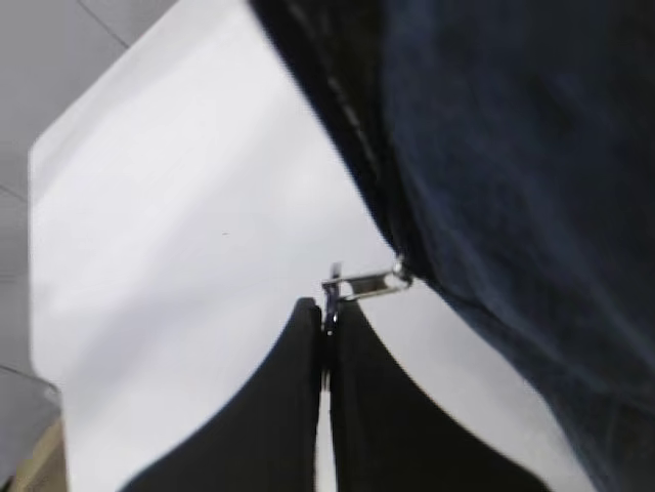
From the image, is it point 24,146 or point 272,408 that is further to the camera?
point 24,146

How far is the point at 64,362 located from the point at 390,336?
23.4 centimetres

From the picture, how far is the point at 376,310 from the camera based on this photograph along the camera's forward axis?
216mm

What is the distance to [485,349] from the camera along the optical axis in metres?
0.180

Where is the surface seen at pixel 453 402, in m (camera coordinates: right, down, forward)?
(0.043, 0.061, 0.176)

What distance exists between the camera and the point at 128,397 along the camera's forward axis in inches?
10.72

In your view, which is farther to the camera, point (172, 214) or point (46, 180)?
point (46, 180)

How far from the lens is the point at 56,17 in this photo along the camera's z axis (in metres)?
0.927

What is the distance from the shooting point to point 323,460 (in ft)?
0.625

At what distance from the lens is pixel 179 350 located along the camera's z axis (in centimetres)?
27.2

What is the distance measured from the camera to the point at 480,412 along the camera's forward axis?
169 mm

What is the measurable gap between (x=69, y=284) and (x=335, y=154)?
0.239 meters

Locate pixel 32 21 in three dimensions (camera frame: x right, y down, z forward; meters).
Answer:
(-0.538, -0.373, 0.914)

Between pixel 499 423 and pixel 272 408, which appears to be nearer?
pixel 272 408

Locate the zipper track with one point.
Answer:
[339,114]

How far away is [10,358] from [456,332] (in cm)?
123.5

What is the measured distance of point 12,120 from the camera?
0.982 meters

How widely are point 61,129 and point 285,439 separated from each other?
689 millimetres
